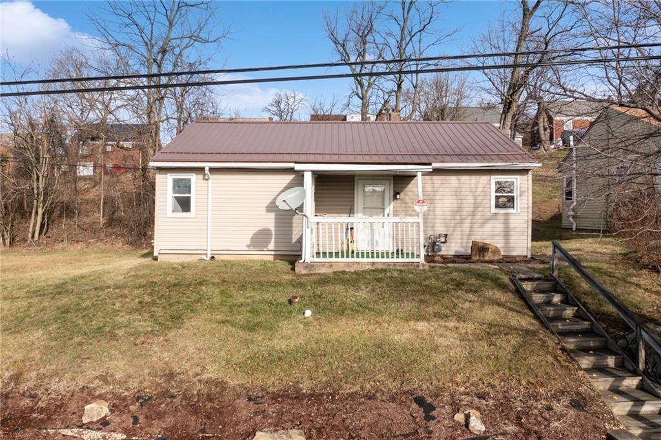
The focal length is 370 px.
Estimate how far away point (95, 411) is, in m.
4.25
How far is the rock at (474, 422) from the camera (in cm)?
402.7
